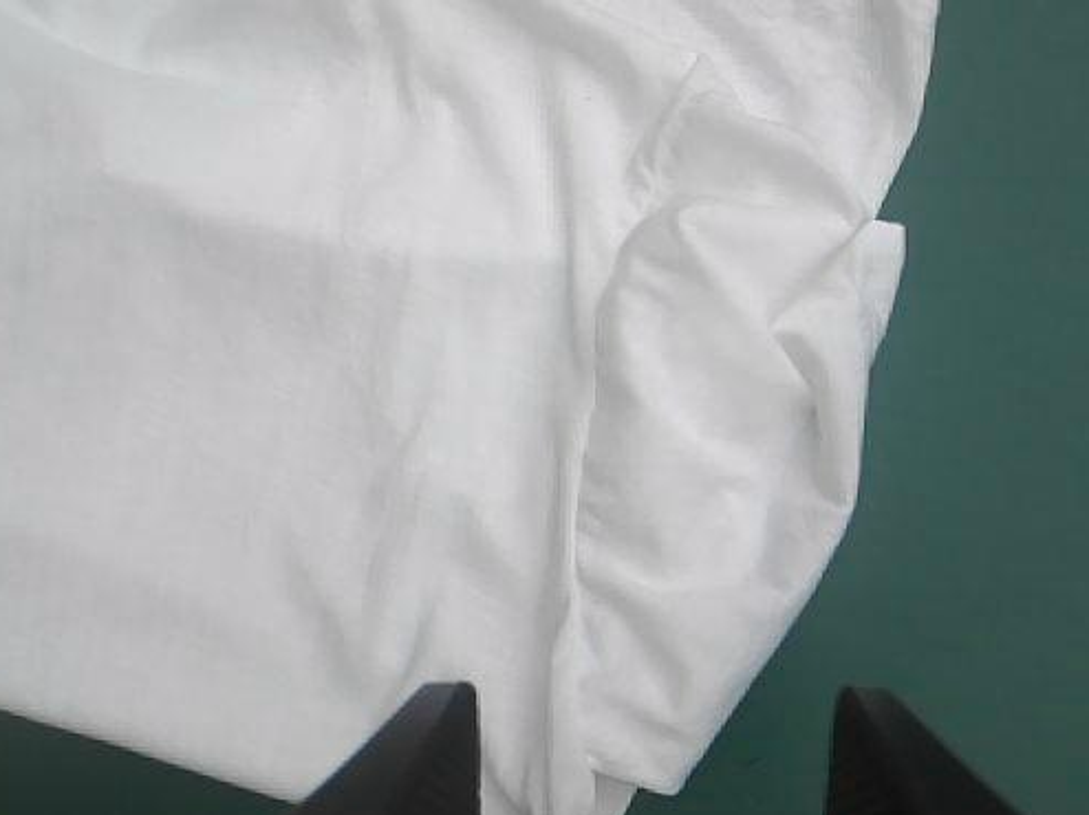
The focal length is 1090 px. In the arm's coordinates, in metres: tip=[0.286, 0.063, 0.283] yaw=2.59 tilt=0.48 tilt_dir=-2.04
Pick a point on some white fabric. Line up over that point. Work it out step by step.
White fabric: at (402, 342)
Going straight down, the gripper lands at: (671, 670)
Offset right in the image ~ -0.084 m
Offset up in the image ~ 0.097 m
Image right, in the arm's axes = (cos(yaw), sin(yaw)) = (cos(2.59), sin(2.59)) = (-0.852, 0.524)
Image up, in the arm's axes = (-sin(yaw), cos(yaw)) = (-0.524, -0.852)
Move = offset right * image right + offset up * image up = -0.084 * (-0.852, 0.524) + 0.097 * (-0.524, -0.852) = (0.021, -0.127) m
Target = tip + move = (0.286, 0.063) + (0.021, -0.127) = (0.307, -0.064) m
Length of the move = sqrt(0.021**2 + (-0.127)**2) = 0.129 m
Lined up to begin with (within 0.02 m)? 0.129 >= 0.02, so no
